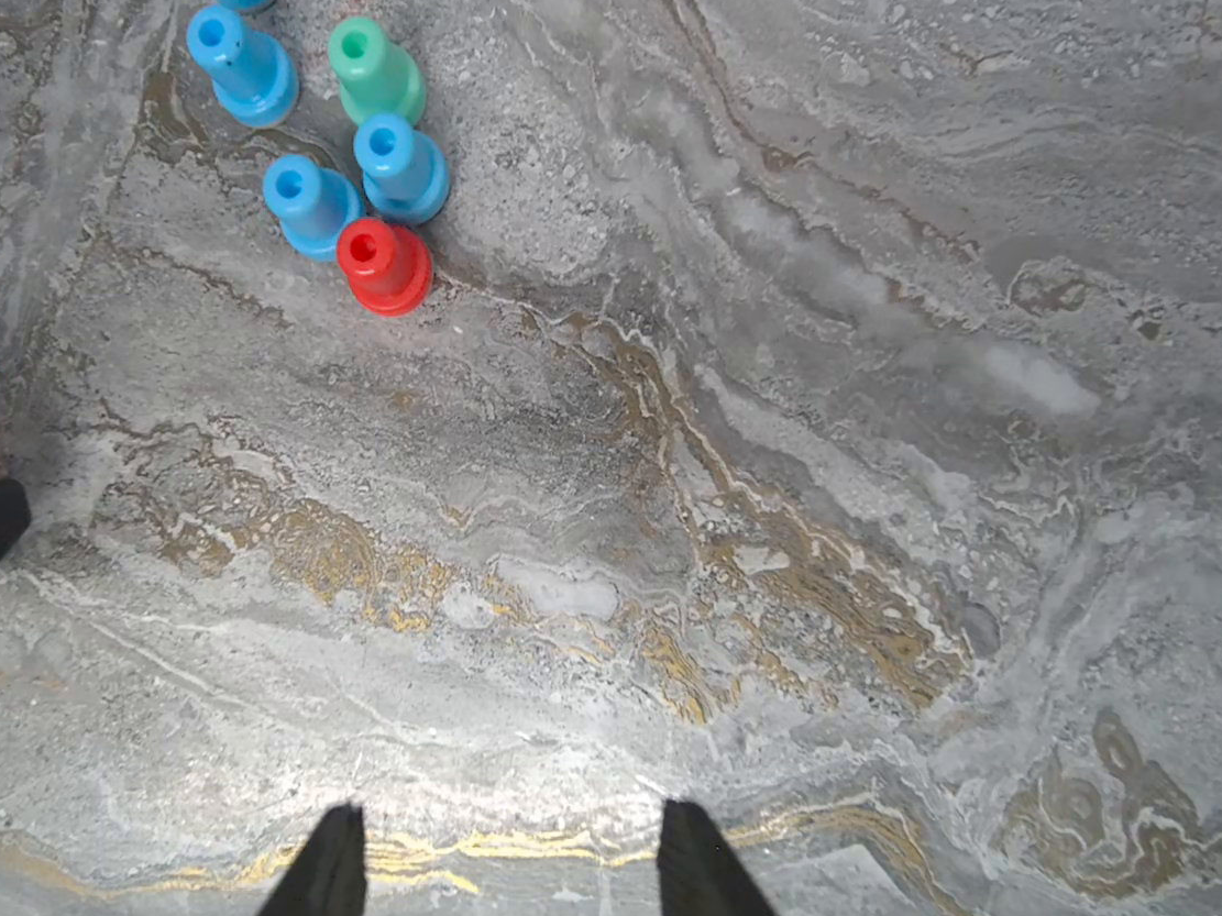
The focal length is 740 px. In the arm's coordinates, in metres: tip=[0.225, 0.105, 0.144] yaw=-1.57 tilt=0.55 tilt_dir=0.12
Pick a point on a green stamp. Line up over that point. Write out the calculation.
Green stamp: pixel (375, 76)
Where the gripper would land: (558, 638)
Error right in the picture ≈ -0.051 m
Error up in the picture ≈ 0.153 m
Picture right, in the arm's axes = (cos(yaw), sin(yaw)) = (cos(-1.57), sin(-1.57)) = (0.001, -1.000)
Picture up, in the arm's axes = (-sin(yaw), cos(yaw)) = (1.000, 0.001)
Move = error right · picture right + error up · picture up = -0.051 · (0.001, -1.000) + 0.153 · (1.000, 0.001) = (0.153, 0.051) m
Goal = tip + move = (0.225, 0.105) + (0.153, 0.051) = (0.378, 0.156) m
Length of the move = √(0.153² + 0.051²) = 0.161 m
Lined up to begin with (within 0.02 m)? 0.161 ≥ 0.02, so no
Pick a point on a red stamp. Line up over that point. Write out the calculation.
Red stamp: pixel (386, 267)
Where the gripper would land: (558, 638)
Error right in the picture ≈ -0.047 m
Error up in the picture ≈ 0.101 m
Picture right, in the arm's axes = (cos(yaw), sin(yaw)) = (cos(-1.57), sin(-1.57)) = (0.001, -1.000)
Picture up, in the arm's axes = (-sin(yaw), cos(yaw)) = (1.000, 0.001)
Move = error right · picture right + error up · picture up = -0.047 · (0.001, -1.000) + 0.101 · (1.000, 0.001) = (0.101, 0.047) m
Goal = tip + move = (0.225, 0.105) + (0.101, 0.047) = (0.326, 0.152) m
Length of the move = √(0.101² + 0.047²) = 0.111 m
Lined up to begin with (within 0.02 m)? 0.111 ≥ 0.02, so no
